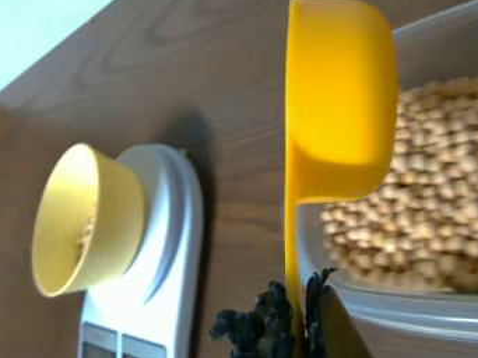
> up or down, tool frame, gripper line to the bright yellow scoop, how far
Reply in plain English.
The bright yellow scoop is 5.1 cm up.
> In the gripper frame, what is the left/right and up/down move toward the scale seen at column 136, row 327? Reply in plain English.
Move 11.9 cm left and 19.4 cm down.
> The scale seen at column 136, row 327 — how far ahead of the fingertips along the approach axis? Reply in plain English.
19.9 cm more.
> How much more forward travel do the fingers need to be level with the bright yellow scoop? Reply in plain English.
Approx. 4.4 cm.
